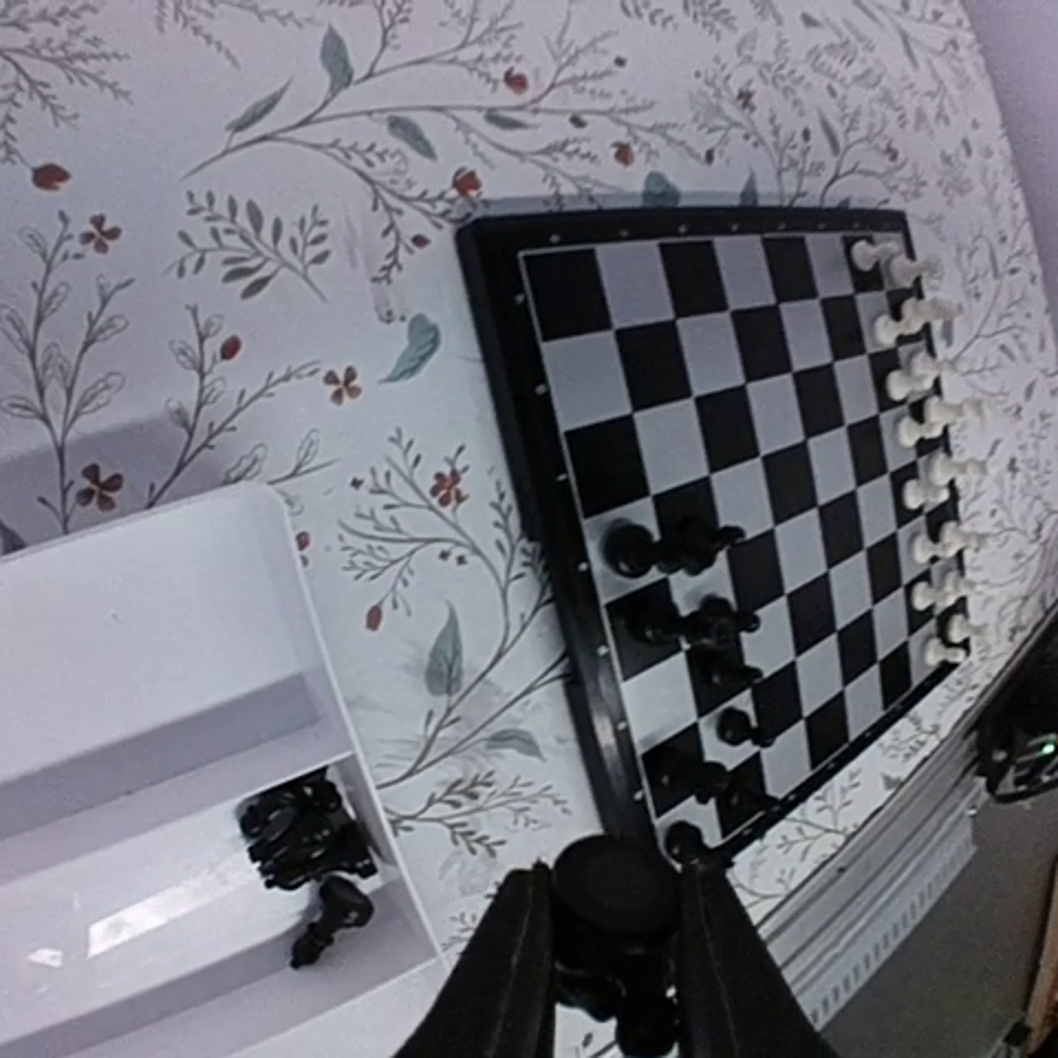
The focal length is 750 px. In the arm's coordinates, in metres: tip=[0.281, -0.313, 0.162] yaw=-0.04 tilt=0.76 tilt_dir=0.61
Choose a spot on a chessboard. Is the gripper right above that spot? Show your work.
Chessboard: at (724, 413)
Where the gripper would land: (616, 898)
Offset right in the image ≈ 0.161 m
Offset up in the image ≈ 0.092 m
Image right, in the arm's axes = (cos(yaw), sin(yaw)) = (cos(-0.04), sin(-0.04)) = (0.999, -0.040)
Image up, in the arm's axes = (-sin(yaw), cos(yaw)) = (0.040, 0.999)
Move = offset right × image right + offset up × image up = 0.161 × (0.999, -0.040) + 0.092 × (0.040, 0.999) = (0.165, 0.085) m
New position = tip + move = (0.281, -0.313) + (0.165, 0.085) = (0.446, -0.228) m
Distance to move = √(0.165² + 0.085²) = 0.186 m
Lined up (within 0.02 m)? 0.186 ≥ 0.02, so no
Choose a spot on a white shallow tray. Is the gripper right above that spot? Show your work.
White shallow tray: at (122, 677)
Where the gripper would land: (616, 898)
Offset right in the image ≈ -0.060 m
Offset up in the image ≈ 0.005 m
Image right, in the arm's axes = (cos(yaw), sin(yaw)) = (cos(-0.04), sin(-0.04)) = (0.999, -0.040)
Image up, in the arm's axes = (-sin(yaw), cos(yaw)) = (0.040, 0.999)
Move = offset right × image right + offset up × image up = -0.060 × (0.999, -0.040) + 0.005 × (0.040, 0.999) = (-0.060, 0.007) m
New position = tip + move = (0.281, -0.313) + (-0.060, 0.007) = (0.221, -0.306) m
Distance to move = √((-0.060)² + 0.007²) = 0.060 m
Lined up (within 0.02 m)? 0.060 ≥ 0.02, so no
